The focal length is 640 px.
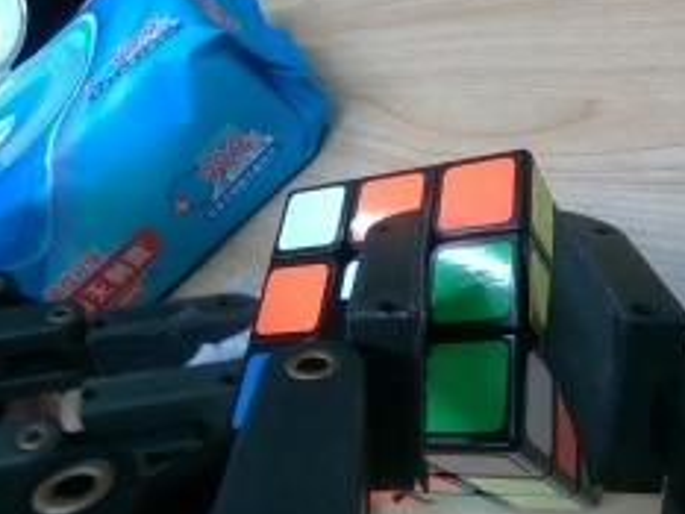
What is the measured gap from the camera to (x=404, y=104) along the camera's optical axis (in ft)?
0.77

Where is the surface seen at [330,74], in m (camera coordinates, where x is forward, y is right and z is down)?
(0.275, -0.004, -0.078)

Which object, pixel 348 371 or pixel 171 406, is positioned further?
pixel 171 406

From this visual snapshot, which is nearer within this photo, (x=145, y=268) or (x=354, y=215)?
(x=354, y=215)

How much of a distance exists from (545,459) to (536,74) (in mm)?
150

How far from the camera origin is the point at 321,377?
0.233 ft

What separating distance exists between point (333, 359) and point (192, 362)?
0.280 ft

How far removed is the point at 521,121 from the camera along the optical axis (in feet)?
0.64

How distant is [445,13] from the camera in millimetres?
247

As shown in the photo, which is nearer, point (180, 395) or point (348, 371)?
point (348, 371)

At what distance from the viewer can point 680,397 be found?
6.8 cm

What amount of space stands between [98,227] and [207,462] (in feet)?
0.59

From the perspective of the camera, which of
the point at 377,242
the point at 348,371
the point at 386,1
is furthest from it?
the point at 386,1

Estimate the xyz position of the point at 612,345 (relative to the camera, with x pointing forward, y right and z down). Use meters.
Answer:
(0.072, 0.032, 0.010)

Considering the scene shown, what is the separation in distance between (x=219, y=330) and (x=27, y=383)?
0.147 feet

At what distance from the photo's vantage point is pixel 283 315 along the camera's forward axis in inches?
3.95

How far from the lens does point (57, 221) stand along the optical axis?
0.23 m

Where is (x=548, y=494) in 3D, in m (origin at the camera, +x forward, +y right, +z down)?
(0.092, 0.030, 0.035)

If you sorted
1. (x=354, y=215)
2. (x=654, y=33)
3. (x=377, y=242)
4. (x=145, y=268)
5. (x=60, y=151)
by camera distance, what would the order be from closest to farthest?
(x=377, y=242), (x=354, y=215), (x=654, y=33), (x=60, y=151), (x=145, y=268)

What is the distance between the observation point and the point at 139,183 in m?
0.23

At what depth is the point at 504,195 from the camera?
10.1 centimetres

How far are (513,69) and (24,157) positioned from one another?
0.546 ft
